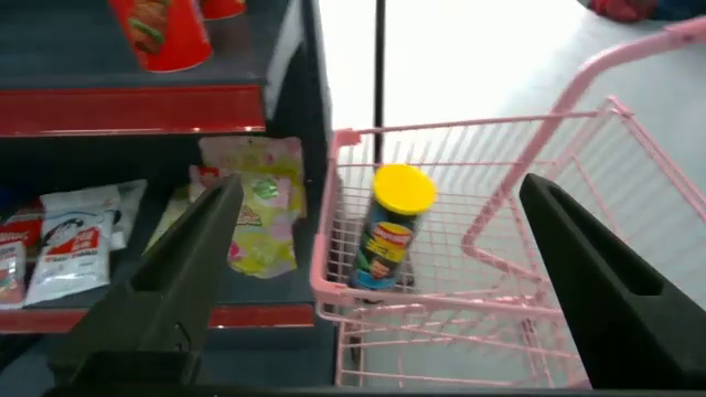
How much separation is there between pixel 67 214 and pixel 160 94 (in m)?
0.563

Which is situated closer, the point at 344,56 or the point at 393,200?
the point at 393,200

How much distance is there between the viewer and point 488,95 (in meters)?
2.076

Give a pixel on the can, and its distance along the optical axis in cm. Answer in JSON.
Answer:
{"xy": [388, 225], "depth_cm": 38.6}

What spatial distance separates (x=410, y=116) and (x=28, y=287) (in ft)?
5.548

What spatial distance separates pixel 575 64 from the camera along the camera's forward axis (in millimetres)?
2319

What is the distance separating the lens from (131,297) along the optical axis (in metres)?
0.073

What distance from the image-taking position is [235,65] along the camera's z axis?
332mm

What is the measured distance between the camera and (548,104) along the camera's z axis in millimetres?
2000

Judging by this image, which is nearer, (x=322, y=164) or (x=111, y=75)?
(x=111, y=75)

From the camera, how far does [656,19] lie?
8.874 feet

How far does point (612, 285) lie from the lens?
0.254ft

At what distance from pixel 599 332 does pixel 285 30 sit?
0.409 meters

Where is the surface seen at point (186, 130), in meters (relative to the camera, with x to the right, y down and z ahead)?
(-0.151, -0.063, 0.332)

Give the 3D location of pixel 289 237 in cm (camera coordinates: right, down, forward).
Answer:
(-10.3, 6.5, 60.8)

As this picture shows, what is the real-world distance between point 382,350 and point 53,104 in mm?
951

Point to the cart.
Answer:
(496,260)

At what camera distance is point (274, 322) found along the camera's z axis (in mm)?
645

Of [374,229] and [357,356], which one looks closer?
[374,229]
